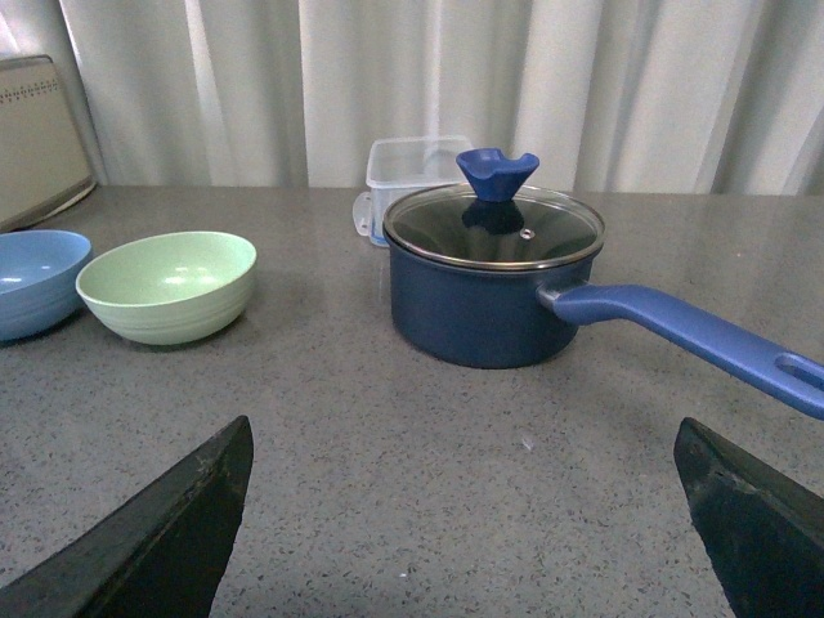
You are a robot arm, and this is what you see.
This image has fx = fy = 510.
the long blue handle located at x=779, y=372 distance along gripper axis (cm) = 11.2
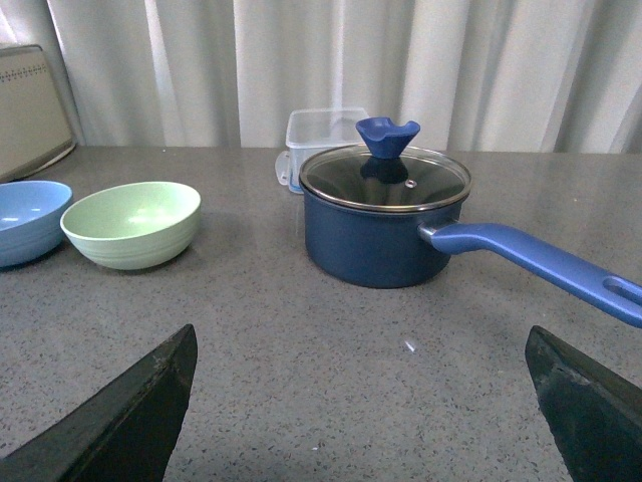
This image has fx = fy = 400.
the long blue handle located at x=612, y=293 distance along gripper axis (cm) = 10.9
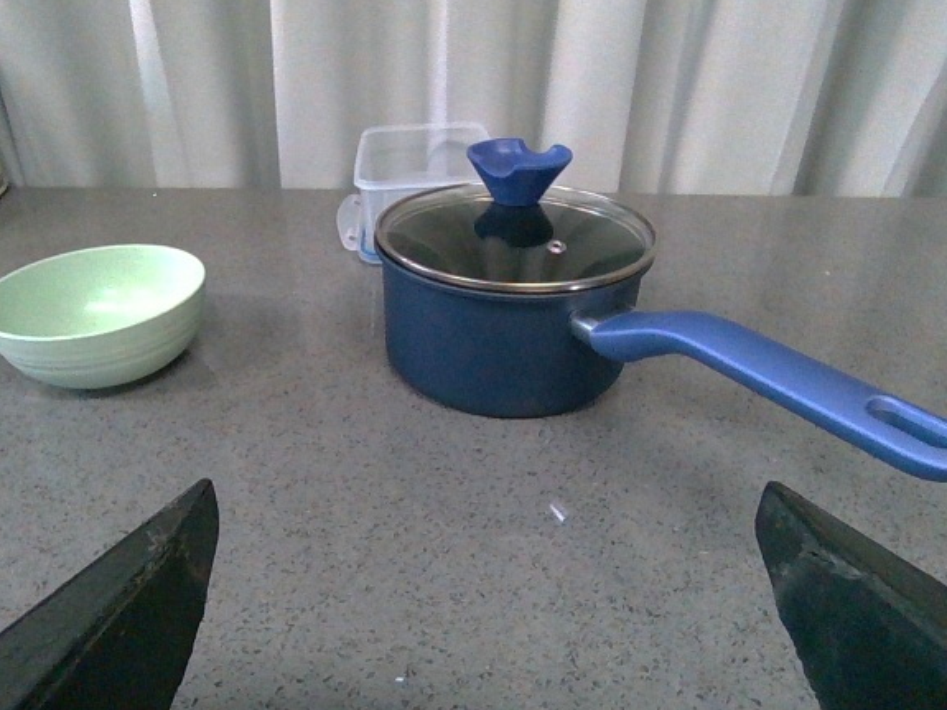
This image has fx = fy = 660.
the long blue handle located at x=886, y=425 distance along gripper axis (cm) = 11.1
